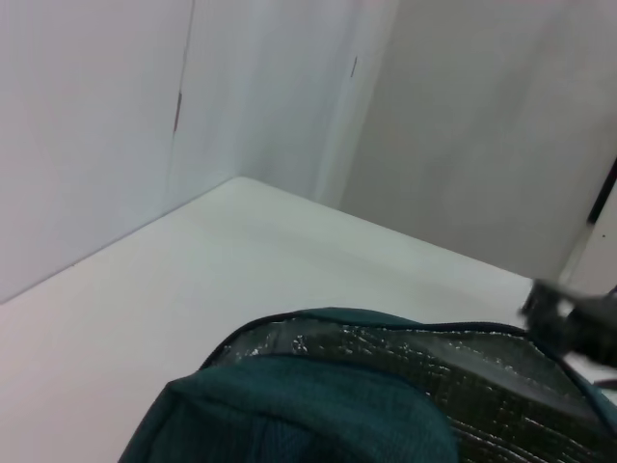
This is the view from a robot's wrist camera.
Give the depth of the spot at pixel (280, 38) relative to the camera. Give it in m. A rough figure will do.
In camera coordinates, the spot at pixel (280, 38) has a depth of 0.8 meters.
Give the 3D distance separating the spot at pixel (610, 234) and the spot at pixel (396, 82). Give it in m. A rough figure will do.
The distance from the spot at pixel (610, 234) to the spot at pixel (396, 82) is 0.7 meters.
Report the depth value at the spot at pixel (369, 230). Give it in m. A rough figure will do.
The spot at pixel (369, 230) is at a depth of 0.8 meters.
